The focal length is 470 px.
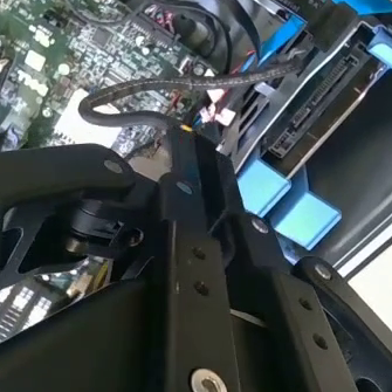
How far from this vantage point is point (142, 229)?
116 millimetres

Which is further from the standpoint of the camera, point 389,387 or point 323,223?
point 323,223

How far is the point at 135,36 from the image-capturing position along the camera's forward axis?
0.33 metres

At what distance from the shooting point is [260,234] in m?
0.13

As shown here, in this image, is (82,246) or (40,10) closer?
(82,246)

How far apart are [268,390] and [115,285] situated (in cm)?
3.4

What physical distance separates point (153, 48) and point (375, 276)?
0.917 ft

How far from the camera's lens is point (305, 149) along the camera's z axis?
0.21m

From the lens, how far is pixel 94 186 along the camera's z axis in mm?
105

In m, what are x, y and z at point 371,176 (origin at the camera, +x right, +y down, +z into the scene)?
(0.094, -0.011, 0.252)

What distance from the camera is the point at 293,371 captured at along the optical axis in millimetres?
82

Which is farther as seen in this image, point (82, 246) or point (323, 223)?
point (323, 223)

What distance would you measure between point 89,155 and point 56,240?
0.02 metres

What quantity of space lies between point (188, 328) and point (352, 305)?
5.5cm

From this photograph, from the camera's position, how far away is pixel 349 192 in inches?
10.28

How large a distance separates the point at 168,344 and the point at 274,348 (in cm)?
2.7

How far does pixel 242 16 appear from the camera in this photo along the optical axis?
9.29 inches

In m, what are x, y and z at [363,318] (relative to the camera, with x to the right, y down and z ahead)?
(0.039, 0.029, 0.110)

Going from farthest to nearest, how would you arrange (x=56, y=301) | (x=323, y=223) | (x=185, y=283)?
(x=56, y=301) → (x=323, y=223) → (x=185, y=283)

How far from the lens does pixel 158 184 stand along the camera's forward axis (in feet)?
0.40

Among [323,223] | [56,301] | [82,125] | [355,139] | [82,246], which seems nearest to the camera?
[82,246]

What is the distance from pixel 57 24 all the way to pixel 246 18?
15.4 centimetres

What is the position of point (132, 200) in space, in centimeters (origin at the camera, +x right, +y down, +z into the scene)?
(-1.6, 0.1, 11.4)
